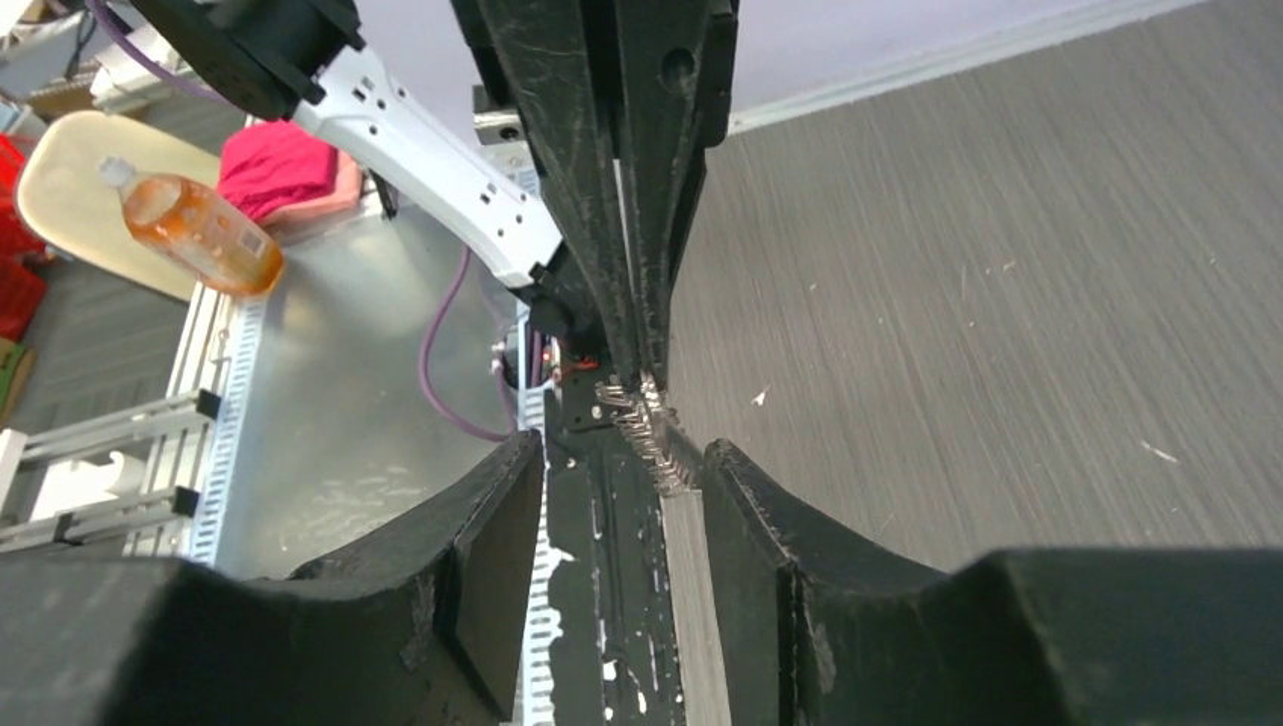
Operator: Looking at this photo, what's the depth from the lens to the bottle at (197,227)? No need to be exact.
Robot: Somewhere near 71 cm.
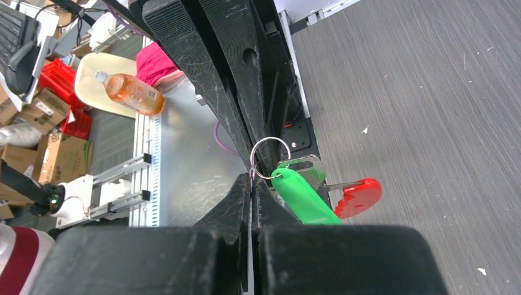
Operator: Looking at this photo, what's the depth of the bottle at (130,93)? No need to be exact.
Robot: Somewhere near 75 cm.
